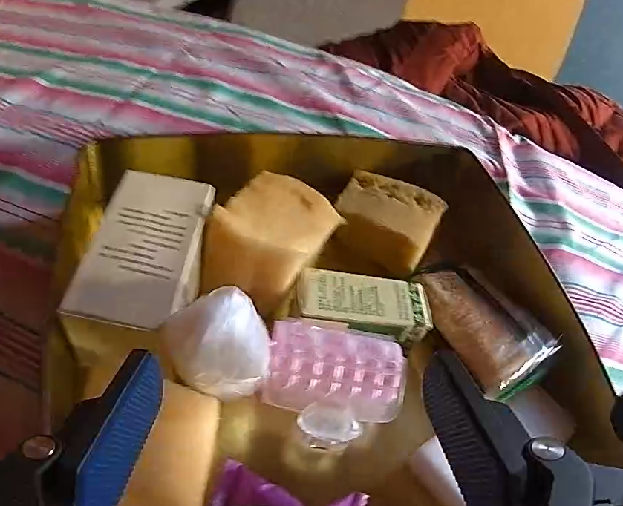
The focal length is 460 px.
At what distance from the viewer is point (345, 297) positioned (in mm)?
240

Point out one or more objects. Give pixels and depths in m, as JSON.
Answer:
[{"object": "gold tray", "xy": [519, 237], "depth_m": 0.282}, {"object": "green-edged cracker packet", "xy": [488, 334], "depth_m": 0.243}, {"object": "pink blister pack", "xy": [336, 368], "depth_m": 0.207}]

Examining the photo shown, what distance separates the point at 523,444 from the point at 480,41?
2.240ft

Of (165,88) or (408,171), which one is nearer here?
(408,171)

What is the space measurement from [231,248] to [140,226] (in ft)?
0.155

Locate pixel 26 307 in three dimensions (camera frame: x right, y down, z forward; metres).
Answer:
(-0.160, 0.033, 0.221)

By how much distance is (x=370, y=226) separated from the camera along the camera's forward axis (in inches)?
10.90

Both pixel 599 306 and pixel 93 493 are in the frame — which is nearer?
pixel 93 493

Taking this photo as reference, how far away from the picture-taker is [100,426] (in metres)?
0.083

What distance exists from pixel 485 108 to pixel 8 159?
558 mm

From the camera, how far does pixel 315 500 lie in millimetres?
196

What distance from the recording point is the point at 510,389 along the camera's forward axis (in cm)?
22.4

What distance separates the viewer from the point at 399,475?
213 mm

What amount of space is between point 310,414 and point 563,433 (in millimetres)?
149

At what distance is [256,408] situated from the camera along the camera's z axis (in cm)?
22.1

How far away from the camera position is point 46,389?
0.150m

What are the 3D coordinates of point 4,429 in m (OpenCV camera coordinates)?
(-0.149, 0.089, 0.174)

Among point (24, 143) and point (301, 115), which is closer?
point (24, 143)
